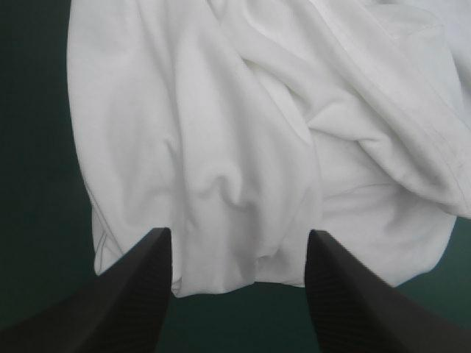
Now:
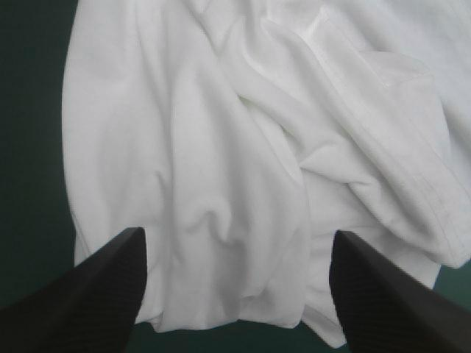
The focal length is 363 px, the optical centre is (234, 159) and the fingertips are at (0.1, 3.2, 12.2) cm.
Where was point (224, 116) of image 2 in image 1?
[229, 79]
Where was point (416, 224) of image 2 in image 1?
[428, 177]
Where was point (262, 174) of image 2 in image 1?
[270, 136]
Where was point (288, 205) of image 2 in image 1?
[298, 164]
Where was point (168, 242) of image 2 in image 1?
[181, 208]
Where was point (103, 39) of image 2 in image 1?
[103, 12]
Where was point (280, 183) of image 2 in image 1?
[288, 143]
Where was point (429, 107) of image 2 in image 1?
[439, 58]
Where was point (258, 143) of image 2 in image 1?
[265, 104]
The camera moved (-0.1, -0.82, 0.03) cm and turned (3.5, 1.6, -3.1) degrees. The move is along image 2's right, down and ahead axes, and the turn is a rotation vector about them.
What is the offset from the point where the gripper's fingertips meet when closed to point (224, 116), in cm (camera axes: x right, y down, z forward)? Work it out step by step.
Match in image 1: (229, 79)
Lens distortion: small, but the shift is too small to rely on once the turn is undone
Estimated depth ~ 23.2 cm
Right of the camera = (x - centre x) * depth / focal length = (224 - 234) * 23.2 / 363 = -0.6 cm
Down from the camera = (y - centre y) * depth / focal length = (116 - 159) * 23.2 / 363 = -2.7 cm
From the fingertips = (right, down, depth) - fingertips = (-0.6, -2.7, 23.2) - (0.1, 3.2, 12.2) = (-0.7, -5.9, 11.0) cm
Between the fingers? no
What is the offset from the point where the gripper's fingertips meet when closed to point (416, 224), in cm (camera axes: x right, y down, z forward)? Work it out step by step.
Match in image 1: (428, 177)
Lens distortion: small
Without the rotation = (428, 177) rotated by (-3.5, -1.6, 3.1) degrees = (414, 209)
Parallax in y = 209 - 224 = -15 px
Pixels from centre = 209 - 159 = 50 px
Depth = (focal length * move down - pixels from centre * move ahead) / parallax = (363 * (-0.82) - 50 * 0.03) / (-15) = (-297.66 - 1.5) / (-15) = -299.16 / (-15) = 19.9 cm
Right of the camera = (x - centre x) * depth / focal length = (416 - 234) * 19.9 / 363 = 10.0 cm
Down from the camera = (y - centre y) * depth / focal length = (224 - 159) * 19.9 / 363 = 3.6 cm
From the fingertips = (right, down, depth) - fingertips = (10.0, 3.6, 19.9) - (0.1, 3.2, 12.2) = (9.9, 0.4, 7.7) cm
Between the fingers? no
